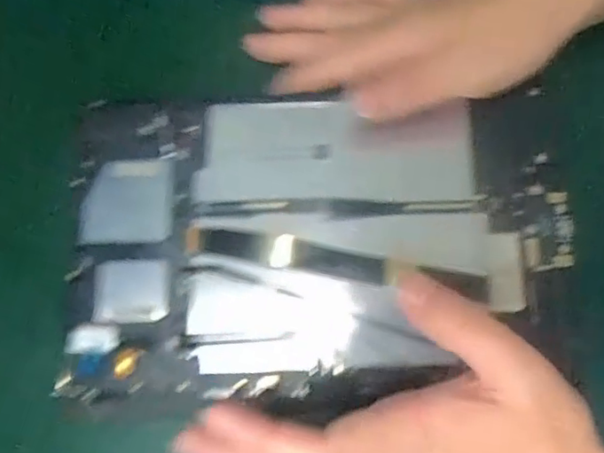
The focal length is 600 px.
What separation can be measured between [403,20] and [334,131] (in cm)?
6.4

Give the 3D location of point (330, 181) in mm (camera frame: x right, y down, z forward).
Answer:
(14, -23, 303)

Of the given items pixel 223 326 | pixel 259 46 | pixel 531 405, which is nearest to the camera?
pixel 531 405

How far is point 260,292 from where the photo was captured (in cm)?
29.3

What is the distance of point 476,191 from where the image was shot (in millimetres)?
294

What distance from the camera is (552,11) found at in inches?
10.75

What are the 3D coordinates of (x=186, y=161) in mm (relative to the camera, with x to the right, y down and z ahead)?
(-58, -32, 307)

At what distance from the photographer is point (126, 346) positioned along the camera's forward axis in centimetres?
28.5

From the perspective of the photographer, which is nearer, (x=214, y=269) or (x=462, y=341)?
(x=462, y=341)

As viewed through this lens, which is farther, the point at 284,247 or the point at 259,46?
the point at 259,46

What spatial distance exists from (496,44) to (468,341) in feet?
0.454

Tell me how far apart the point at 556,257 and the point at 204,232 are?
17.0 cm

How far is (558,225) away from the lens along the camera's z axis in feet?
0.934

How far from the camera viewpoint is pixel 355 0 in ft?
1.082

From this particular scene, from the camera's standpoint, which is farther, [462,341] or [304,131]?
[304,131]

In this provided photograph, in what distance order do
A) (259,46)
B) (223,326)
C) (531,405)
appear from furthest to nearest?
(259,46)
(223,326)
(531,405)

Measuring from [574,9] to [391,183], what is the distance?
11.4cm

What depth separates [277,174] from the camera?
0.306m

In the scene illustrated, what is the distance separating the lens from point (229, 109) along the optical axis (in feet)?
1.026

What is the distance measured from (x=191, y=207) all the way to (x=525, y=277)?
0.546 ft

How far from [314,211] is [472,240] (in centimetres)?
7.9

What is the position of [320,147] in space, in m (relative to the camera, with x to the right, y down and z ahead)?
(0.009, -0.040, 0.306)

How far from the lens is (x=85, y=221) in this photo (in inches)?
11.95
